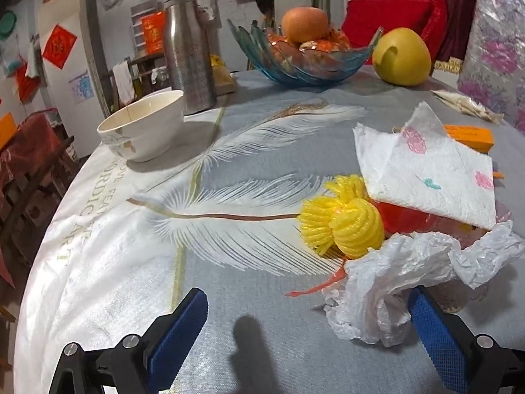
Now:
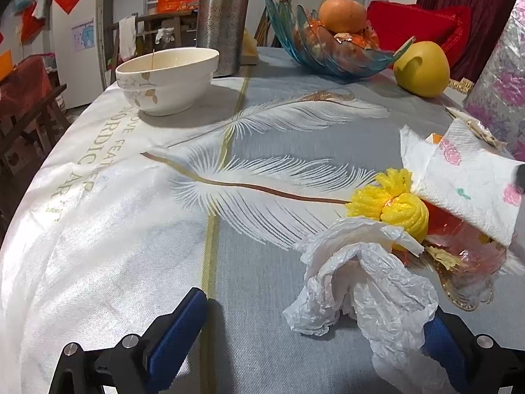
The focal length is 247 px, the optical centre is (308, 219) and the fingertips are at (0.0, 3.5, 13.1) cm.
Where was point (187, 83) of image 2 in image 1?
[157, 129]
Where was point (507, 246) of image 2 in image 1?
[495, 230]
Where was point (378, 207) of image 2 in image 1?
[327, 215]
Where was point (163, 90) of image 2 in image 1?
[138, 140]
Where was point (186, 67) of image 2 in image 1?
[152, 115]
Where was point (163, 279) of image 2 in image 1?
[142, 305]
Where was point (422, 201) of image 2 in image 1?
[375, 203]
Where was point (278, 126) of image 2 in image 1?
[245, 151]
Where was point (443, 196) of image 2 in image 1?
[407, 193]
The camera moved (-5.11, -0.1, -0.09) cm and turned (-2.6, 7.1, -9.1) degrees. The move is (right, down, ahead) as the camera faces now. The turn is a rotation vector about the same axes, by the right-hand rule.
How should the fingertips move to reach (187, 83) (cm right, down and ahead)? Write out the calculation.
Match in image 1: (157, 129)
Lens distortion: too large to triangulate
Depth by eye ≈ 18.6 cm
Right of the camera ≈ -11.4 cm
Down from the camera ≈ -12.8 cm
Offset = (right, down, depth) − fingertips = (-11.4, -12.8, 18.6) − (0.0, 3.5, 13.1) = (-11.4, -16.3, 5.5) cm
Between the fingers? no
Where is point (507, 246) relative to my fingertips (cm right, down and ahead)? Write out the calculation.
Match in image 1: (495, 230)
Lens distortion: too large to triangulate
Depth by eye ≈ 14.0 cm
Right of the camera ≈ 14.9 cm
Down from the camera ≈ 2.0 cm
Offset = (right, down, depth) − fingertips = (14.9, 2.0, 14.0) − (0.0, 3.5, 13.1) = (14.9, -1.5, 0.9) cm
Between the fingers? no
